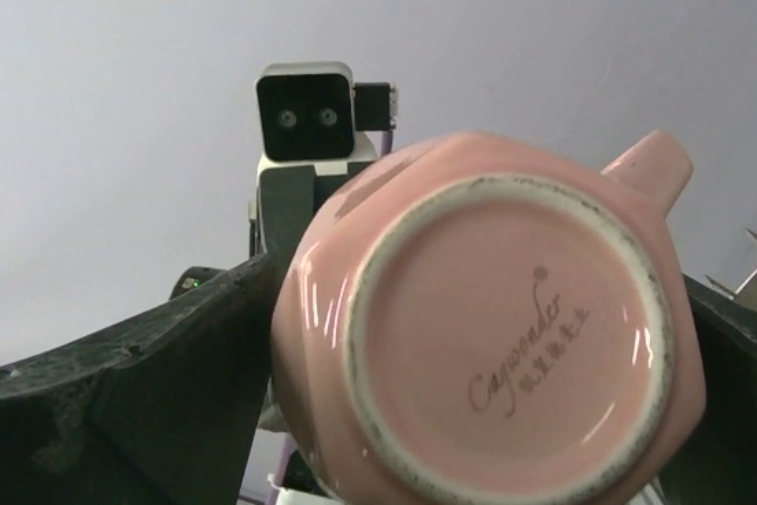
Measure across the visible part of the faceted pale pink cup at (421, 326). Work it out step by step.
Actual span ≈ 6.8 cm
Edges: (272, 328), (691, 324)
Span in the image = √((691 - 272)² + (328 - 324)²) = 419 px
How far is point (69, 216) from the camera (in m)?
0.689
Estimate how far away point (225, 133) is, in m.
0.689
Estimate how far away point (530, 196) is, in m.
0.090
